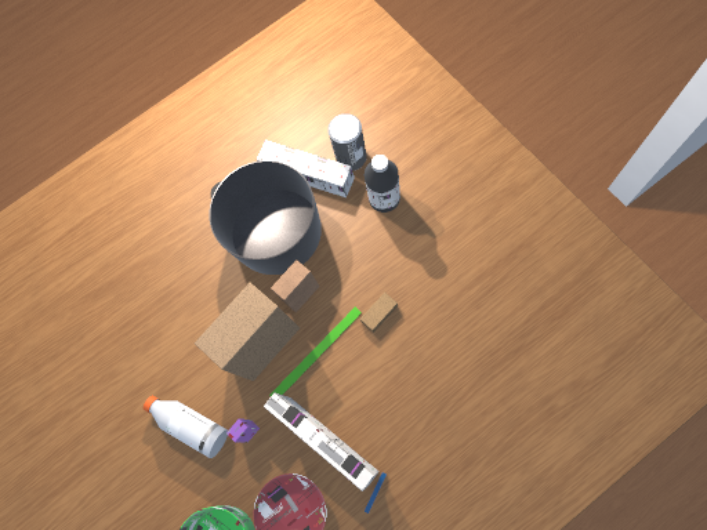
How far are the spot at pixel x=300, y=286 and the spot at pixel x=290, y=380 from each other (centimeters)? 18.5 cm
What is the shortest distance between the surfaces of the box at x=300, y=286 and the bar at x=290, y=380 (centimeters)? 7.8 cm
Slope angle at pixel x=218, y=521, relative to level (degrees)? 0 deg
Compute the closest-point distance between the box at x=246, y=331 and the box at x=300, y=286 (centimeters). 1.7 cm
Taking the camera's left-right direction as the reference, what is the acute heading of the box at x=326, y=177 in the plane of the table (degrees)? 22 deg
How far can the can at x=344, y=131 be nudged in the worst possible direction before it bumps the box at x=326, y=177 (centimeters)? 1.0 cm
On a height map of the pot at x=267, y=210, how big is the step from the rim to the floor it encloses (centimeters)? 11.5 cm
